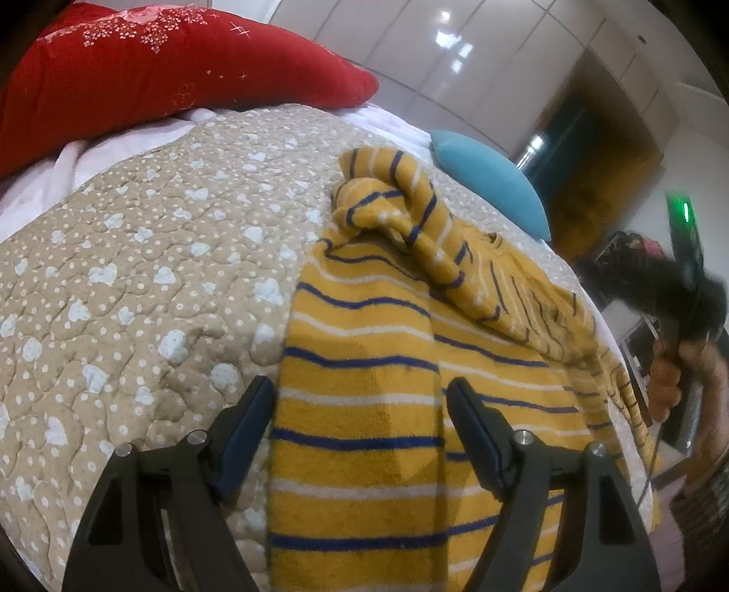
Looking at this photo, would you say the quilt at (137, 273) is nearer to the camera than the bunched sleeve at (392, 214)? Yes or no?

yes

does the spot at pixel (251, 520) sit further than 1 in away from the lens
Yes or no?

yes

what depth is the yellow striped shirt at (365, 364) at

0.122 m

